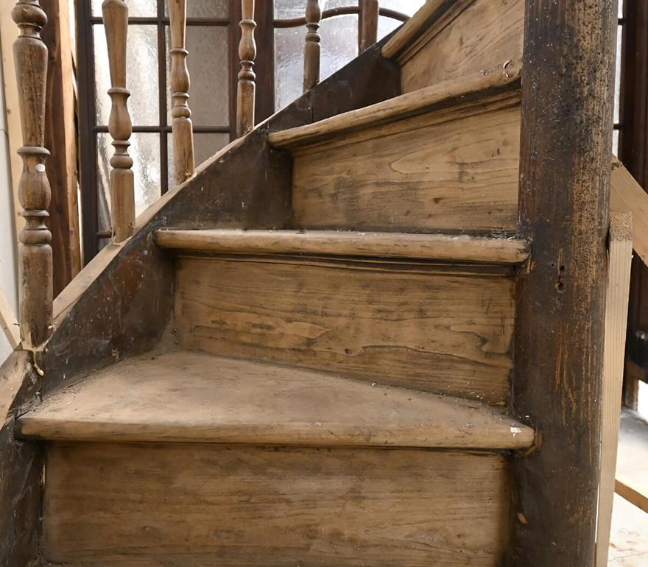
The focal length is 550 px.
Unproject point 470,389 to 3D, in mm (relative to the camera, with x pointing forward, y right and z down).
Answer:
(800, 212, 155)

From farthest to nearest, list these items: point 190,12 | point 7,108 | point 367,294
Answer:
point 190,12 → point 7,108 → point 367,294

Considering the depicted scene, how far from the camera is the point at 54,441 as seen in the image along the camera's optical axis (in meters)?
0.79

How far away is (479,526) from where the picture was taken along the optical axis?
30.5 inches

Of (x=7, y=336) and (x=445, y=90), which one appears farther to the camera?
(x=7, y=336)

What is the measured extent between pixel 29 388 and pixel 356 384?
483 mm

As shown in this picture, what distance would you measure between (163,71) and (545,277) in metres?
2.15

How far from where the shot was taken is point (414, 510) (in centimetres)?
78

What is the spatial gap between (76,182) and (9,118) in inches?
20.7

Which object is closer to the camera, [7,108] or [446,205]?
[446,205]

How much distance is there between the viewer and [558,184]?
28.3 inches

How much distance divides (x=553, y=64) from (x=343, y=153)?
0.51m

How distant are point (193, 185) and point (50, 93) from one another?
164 centimetres

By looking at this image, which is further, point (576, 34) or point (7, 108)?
point (7, 108)

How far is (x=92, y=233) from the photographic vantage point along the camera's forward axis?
2.51 metres

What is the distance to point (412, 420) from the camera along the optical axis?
2.37ft

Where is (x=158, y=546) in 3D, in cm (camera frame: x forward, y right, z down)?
(79, -24, 37)

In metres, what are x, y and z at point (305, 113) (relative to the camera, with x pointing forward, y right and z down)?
(1.37, -0.05, -0.42)

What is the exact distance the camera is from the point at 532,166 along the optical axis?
2.43ft

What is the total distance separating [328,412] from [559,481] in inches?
12.5

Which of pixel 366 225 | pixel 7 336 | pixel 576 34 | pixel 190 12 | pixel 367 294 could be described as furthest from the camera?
pixel 190 12

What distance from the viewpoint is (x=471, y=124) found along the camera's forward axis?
865 millimetres

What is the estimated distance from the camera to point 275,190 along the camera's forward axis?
1300 millimetres
